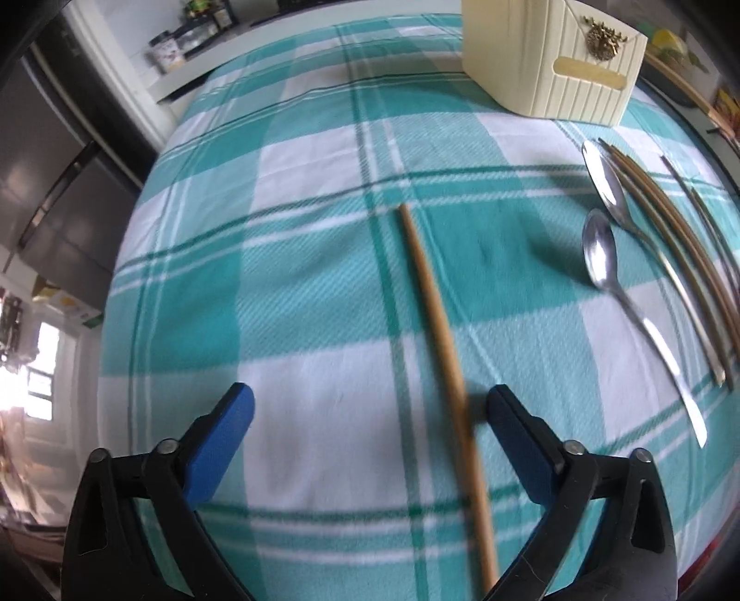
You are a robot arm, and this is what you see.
Out of the surface at 401,430 and the surface at 169,375, which is closer in? -> surface at 401,430
For this image, determine the depth of the surface at 275,151. Answer in inches. Digits only. -> 7.6
Tell me the distance between the surface at 428,145 and the surface at 401,430. Answer in inches. Digits only. -> 6.9
Would the surface at 471,102 be more than 16 inches from the camera in this shot? Yes or no? -> no
which is deeper the surface at 344,516 or the surface at 428,145 -> surface at 428,145
depth of the surface at 323,295
Answer in inches. Digits only. -> 5.5
